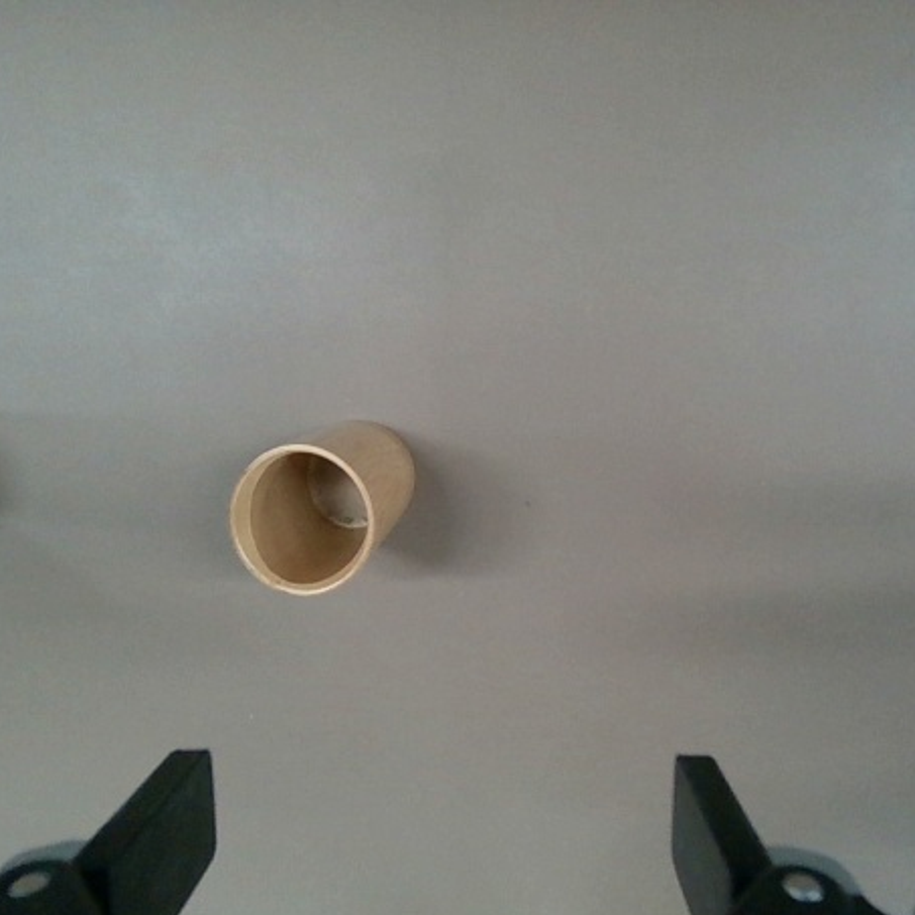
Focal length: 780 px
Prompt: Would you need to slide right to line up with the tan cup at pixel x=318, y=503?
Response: Nope.

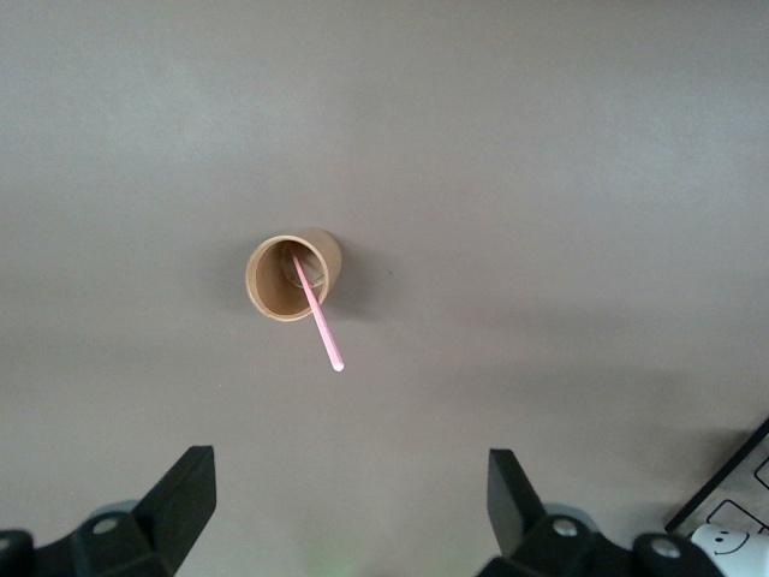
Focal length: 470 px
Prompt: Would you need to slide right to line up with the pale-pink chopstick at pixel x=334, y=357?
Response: Nope.

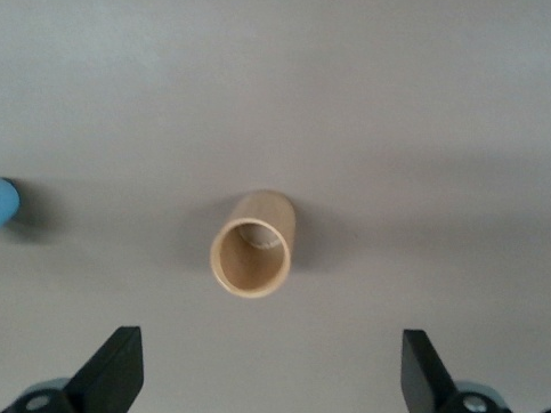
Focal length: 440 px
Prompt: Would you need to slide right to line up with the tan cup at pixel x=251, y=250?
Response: Nope.

